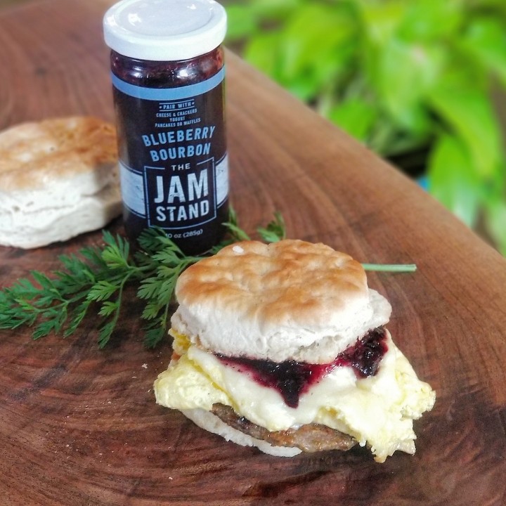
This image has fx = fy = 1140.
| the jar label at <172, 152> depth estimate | 20.3 in |
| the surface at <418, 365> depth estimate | 19.2 in |
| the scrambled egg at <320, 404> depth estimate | 17.6 in |
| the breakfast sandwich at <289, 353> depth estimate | 17.6 in |
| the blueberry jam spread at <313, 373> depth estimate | 17.7 in |
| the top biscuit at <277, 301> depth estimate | 17.7 in |
